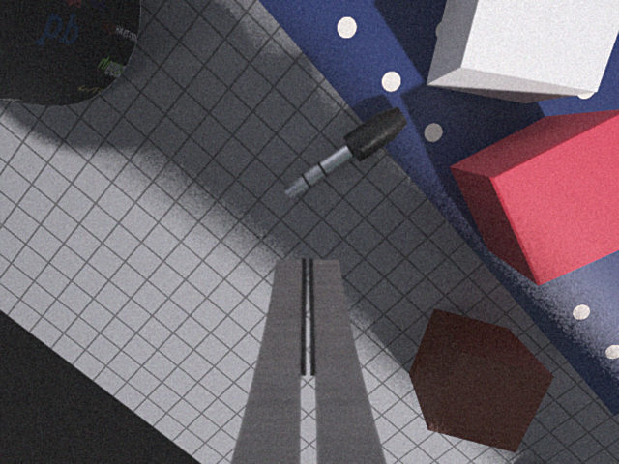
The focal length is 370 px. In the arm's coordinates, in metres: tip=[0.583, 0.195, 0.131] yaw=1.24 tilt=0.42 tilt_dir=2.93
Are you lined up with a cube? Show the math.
Cube: pixel (547, 193)
Going straight down, the gripper lands at: (314, 221)
Gap right in the image: about 0.069 m
Gap up in the image: about 0.017 m
Image right, in the arm's axes = (cos(yaw), sin(yaw)) = (cos(1.24), sin(1.24)) = (0.325, 0.946)
Image up, in the arm's axes = (-sin(yaw), cos(yaw)) = (-0.946, 0.325)
Move = gap right * image right + gap up * image up = 0.069 * (0.325, 0.946) + 0.017 * (-0.946, 0.325) = (0.006, 0.071) m
Target = tip + move = (0.583, 0.195) + (0.006, 0.071) = (0.589, 0.266) m
Distance to move = sqrt(0.006^2 + 0.071^2) = 0.071 m
Lined up (within 0.02 m)? 0.071 >= 0.02, so no
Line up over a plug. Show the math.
Plug: pixel (357, 146)
Going straight down, the gripper lands at: (314, 221)
Gap right in the image: about 0.015 m
Gap up in the image: about 0.030 m
Image right, in the arm's axes = (cos(yaw), sin(yaw)) = (cos(1.24), sin(1.24)) = (0.325, 0.946)
Image up, in the arm's axes = (-sin(yaw), cos(yaw)) = (-0.946, 0.325)
Move = gap right * image right + gap up * image up = 0.015 * (0.325, 0.946) + 0.030 * (-0.946, 0.325) = (-0.024, 0.024) m
Target = tip + move = (0.583, 0.195) + (-0.024, 0.024) = (0.559, 0.219) m
Distance to move = sqrt((-0.024)^2 + 0.024^2) = 0.034 m
Already lined up (within 0.02 m)? 0.034 >= 0.02, so no
